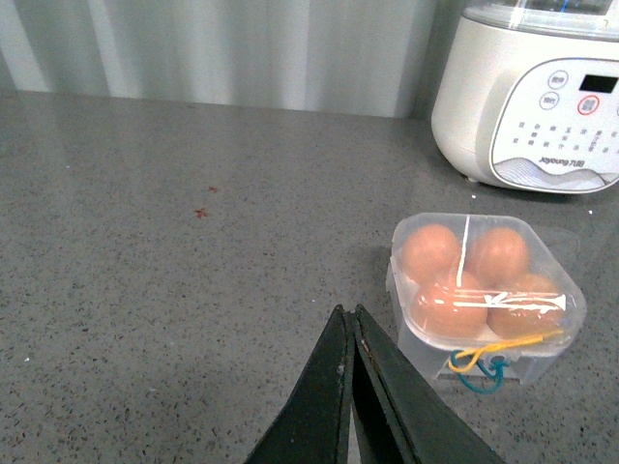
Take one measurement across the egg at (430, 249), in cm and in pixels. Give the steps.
Physical span ≈ 4.2 cm
Edges: (402, 269), (454, 234)
Apparent span = √((454 - 402)² + (269 - 234)²) = 63 px
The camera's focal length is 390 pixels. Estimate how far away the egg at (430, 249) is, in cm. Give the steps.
Depth = focal length × physical span / apparent span = 390 × 4.2 / 63 = 26.0 cm
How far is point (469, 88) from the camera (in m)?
0.414
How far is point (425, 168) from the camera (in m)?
0.502
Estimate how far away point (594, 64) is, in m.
0.343
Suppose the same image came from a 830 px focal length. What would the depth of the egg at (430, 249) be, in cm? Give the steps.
Depth = focal length × physical span / apparent span = 830 × 4.2 / 63 = 55.3 cm
